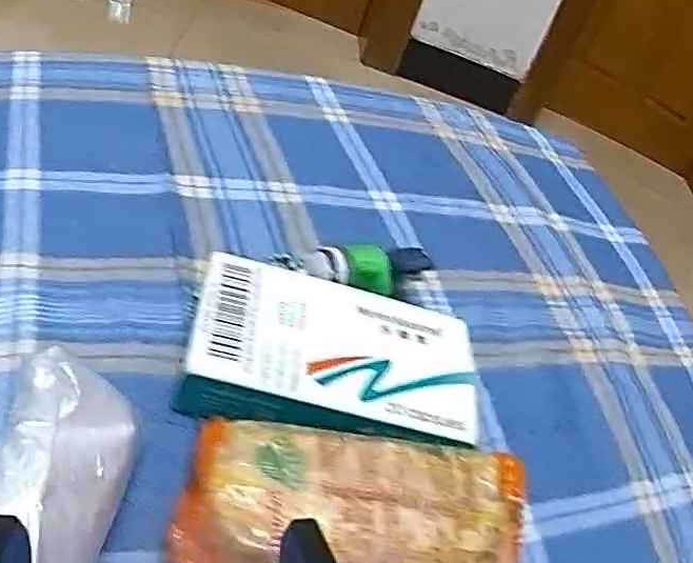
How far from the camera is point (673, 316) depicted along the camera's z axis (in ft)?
1.052

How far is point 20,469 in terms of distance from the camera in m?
0.126

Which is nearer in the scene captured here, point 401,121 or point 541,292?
point 541,292

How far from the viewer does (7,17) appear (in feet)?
4.671

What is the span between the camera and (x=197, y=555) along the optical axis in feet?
0.444

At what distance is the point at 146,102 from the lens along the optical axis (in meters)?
0.283

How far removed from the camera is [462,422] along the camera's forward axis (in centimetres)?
18.7

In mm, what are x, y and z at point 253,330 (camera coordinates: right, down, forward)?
(-26, 14, 181)

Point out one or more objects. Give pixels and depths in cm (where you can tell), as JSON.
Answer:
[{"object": "small green bottle", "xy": [367, 266], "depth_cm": 22.0}, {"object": "white-and-green box", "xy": [330, 356], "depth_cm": 18.5}, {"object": "orange cracker packet", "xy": [356, 524], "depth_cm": 14.8}, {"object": "clear plastic bag", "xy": [64, 471]}]

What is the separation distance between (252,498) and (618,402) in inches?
6.86

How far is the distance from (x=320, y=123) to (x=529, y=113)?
1713 millimetres

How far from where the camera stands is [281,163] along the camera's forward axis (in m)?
0.281

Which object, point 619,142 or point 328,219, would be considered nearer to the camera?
point 328,219

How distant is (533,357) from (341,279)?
0.088m

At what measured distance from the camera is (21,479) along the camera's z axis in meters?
0.125

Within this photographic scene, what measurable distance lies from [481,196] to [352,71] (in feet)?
4.887

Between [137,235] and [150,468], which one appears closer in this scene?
[150,468]

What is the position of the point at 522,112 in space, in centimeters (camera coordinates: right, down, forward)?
(54.8, -50.7, 186.4)
